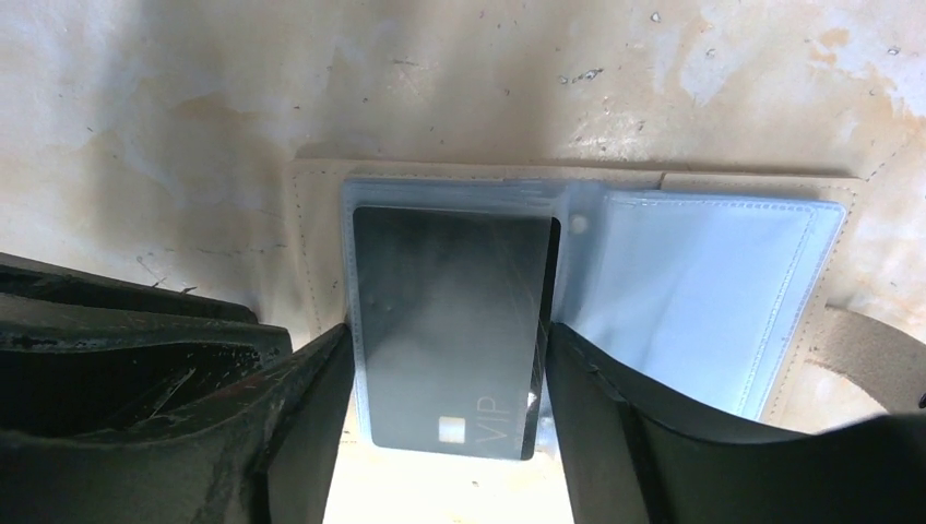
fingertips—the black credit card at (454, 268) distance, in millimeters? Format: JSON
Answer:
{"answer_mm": 27}
